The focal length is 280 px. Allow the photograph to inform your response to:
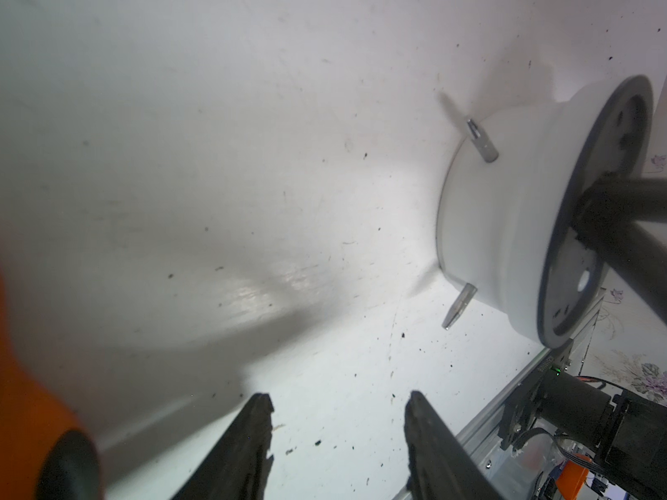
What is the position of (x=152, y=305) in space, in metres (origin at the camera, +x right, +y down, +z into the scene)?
(-0.048, 0.014, 0.077)

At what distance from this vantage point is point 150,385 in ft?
0.27

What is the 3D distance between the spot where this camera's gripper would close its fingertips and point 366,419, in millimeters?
70

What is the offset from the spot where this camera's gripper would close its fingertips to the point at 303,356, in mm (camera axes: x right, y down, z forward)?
(-14, -9, 18)

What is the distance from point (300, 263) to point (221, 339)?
3.4cm

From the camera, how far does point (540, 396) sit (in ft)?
1.13

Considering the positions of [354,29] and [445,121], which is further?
[445,121]

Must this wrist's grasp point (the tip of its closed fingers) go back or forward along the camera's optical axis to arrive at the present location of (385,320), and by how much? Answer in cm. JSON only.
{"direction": "forward", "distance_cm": 4.2}

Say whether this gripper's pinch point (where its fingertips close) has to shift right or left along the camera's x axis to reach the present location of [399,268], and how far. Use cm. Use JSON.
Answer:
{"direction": "right", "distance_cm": 2.9}

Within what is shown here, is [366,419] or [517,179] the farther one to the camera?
[366,419]

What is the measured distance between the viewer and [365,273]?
0.12 meters

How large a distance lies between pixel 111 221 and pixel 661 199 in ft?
0.53

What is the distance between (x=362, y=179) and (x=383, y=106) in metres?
0.03

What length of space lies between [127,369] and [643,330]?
782 mm

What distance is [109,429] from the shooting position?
3.11 inches

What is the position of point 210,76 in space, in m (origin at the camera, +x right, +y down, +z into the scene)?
(-0.030, -0.040, 0.069)

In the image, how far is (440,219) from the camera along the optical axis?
0.454 feet

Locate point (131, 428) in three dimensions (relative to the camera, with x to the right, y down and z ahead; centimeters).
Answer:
(-5.8, 4.8, 8.2)

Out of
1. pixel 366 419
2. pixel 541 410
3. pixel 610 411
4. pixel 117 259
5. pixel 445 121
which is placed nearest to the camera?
pixel 117 259

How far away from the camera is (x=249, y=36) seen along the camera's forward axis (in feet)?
0.23

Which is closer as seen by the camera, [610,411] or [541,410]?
[610,411]

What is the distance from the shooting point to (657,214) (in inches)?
3.59

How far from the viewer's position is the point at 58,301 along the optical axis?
6.5cm

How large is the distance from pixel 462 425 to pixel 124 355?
0.887 ft

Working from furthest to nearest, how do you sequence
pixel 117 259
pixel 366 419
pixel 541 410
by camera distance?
1. pixel 541 410
2. pixel 366 419
3. pixel 117 259

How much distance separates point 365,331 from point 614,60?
0.32m

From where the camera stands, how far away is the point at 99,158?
2.45 inches
